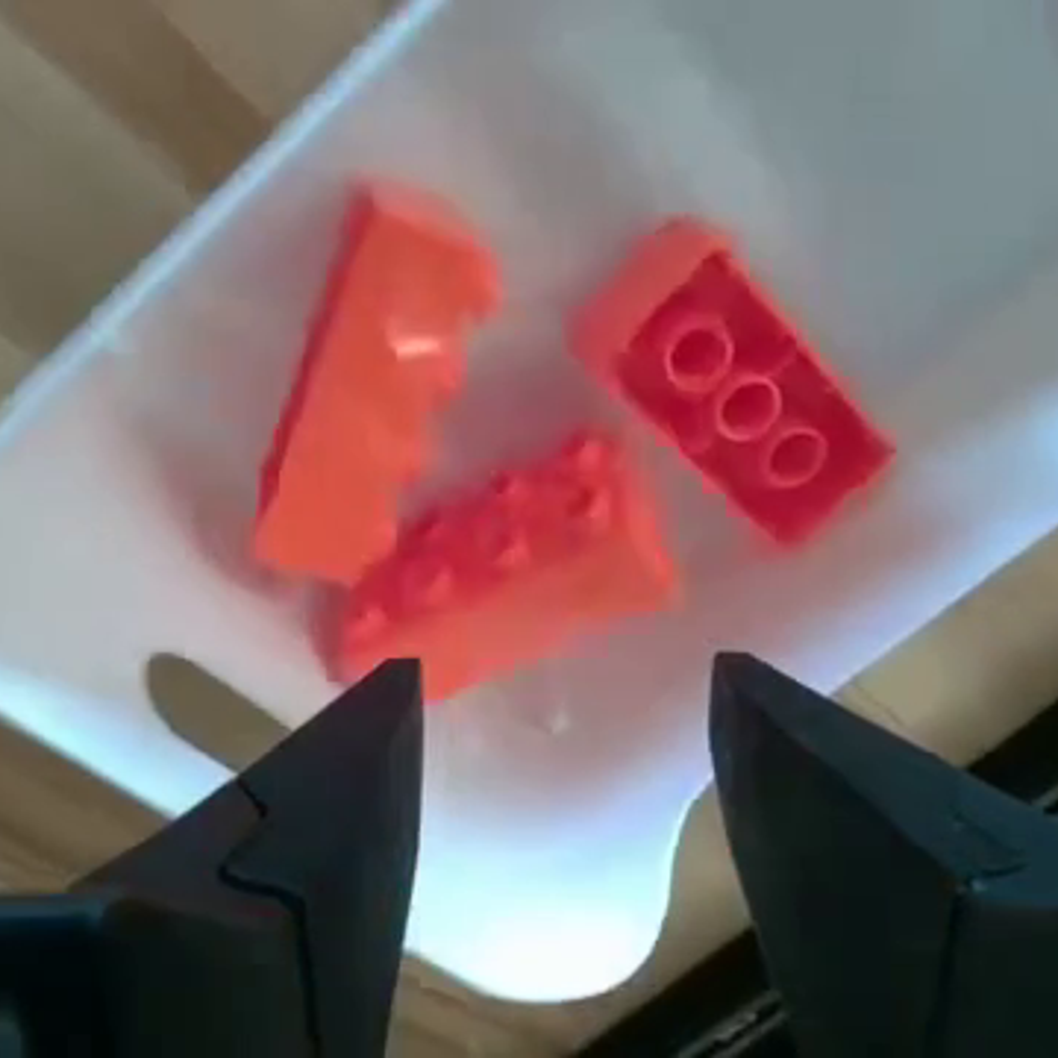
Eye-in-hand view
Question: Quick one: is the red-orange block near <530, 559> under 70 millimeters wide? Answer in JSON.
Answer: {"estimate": true}

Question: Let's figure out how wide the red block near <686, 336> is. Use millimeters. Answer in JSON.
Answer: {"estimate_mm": 29}

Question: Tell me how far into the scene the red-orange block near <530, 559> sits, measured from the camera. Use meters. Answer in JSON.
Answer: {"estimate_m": 0.178}

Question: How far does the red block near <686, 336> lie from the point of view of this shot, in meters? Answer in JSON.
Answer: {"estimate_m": 0.172}

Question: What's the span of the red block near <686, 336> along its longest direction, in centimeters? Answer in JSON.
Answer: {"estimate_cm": 6.5}

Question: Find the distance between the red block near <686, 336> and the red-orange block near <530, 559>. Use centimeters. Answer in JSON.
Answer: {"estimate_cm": 4.9}

